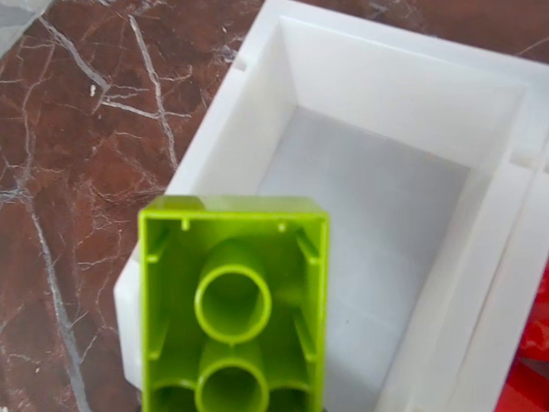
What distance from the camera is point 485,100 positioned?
174 mm

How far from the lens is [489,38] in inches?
9.82

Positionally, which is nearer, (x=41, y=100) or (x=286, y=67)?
(x=286, y=67)

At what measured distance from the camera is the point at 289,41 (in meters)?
0.196

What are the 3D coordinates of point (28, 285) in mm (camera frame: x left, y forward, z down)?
(163, 257, 49)

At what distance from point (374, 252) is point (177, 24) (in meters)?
0.204

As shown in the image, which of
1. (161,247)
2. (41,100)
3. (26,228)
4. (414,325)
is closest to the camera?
(161,247)

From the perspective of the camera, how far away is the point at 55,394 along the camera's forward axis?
23.6 cm

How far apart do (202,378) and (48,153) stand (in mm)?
268

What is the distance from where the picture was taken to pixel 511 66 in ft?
0.526

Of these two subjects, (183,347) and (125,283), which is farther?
(125,283)

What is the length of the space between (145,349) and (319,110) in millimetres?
201

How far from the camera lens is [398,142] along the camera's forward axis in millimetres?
238

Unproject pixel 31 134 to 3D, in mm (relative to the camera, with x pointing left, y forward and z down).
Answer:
(184, 290, -50)

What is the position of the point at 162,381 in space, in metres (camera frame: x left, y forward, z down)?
(0.020, 0.071, 0.029)

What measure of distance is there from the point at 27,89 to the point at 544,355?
1.149ft

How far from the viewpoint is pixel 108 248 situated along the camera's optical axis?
0.255 meters

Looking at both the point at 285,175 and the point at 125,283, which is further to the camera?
the point at 285,175

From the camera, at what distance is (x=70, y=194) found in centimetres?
27.0

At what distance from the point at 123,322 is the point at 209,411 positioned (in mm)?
113

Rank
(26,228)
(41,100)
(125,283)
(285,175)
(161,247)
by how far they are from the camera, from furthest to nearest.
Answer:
(41,100), (26,228), (285,175), (125,283), (161,247)

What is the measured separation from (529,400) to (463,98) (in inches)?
4.28

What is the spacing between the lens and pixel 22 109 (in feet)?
0.975
